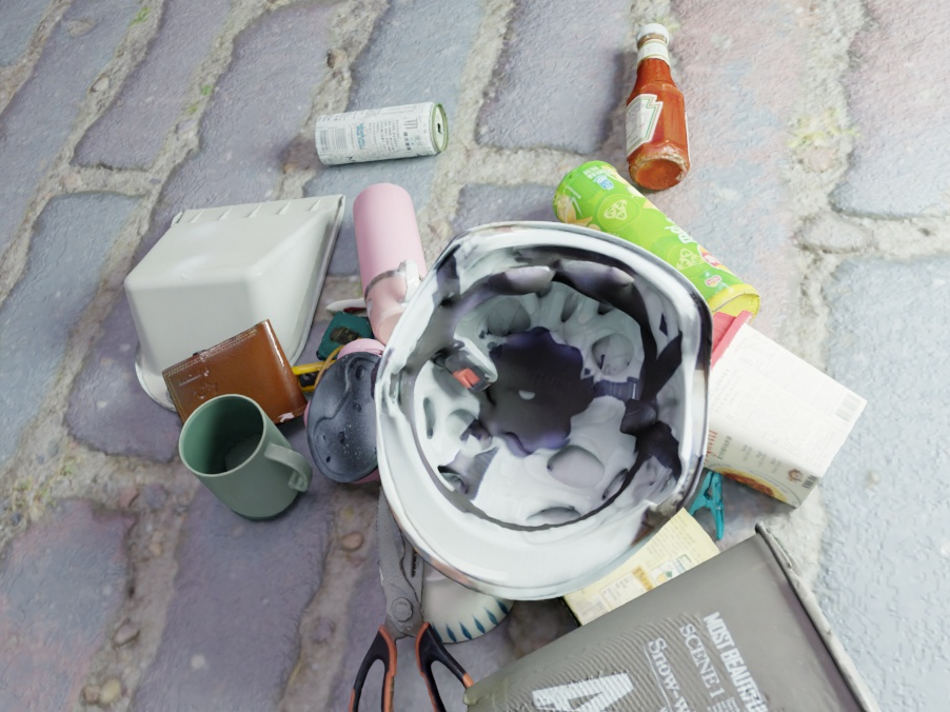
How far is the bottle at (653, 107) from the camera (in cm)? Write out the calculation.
Edge pixels: (644, 25), (660, 191)
Actual size across the line of sight ≈ 17.1 cm
Size in pixels = sqrt((660 - 644)^2 + (191 - 25)^2) = 167 px
Focal length ≈ 970 px
Depth = focal length * actual size / size in pixels = 970 * 17.1 / 167 = 99.3 cm
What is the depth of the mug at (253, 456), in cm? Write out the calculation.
Edge pixels: (197, 408), (288, 508)
Actual size across the line of sight ≈ 12.3 cm
Size in pixels = sqrt((288 - 197)^2 + (508 - 408)^2) = 135 px
Depth = focal length * actual size / size in pixels = 970 * 12.3 / 135 = 88.4 cm
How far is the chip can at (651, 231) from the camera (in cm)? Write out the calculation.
Edge pixels: (562, 178), (759, 297)
Actual size across the line of sight ≈ 21.1 cm
Size in pixels = sqrt((759 - 562)^2 + (297 - 178)^2) = 230 px
Depth = focal length * actual size / size in pixels = 970 * 21.1 / 230 = 89.0 cm
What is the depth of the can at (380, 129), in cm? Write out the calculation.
Edge pixels: (314, 142), (447, 125)
Actual size across the line of sight ≈ 15.3 cm
Size in pixels = sqrt((447 - 314)^2 + (142 - 125)^2) = 134 px
Depth = focal length * actual size / size in pixels = 970 * 15.3 / 134 = 110.8 cm
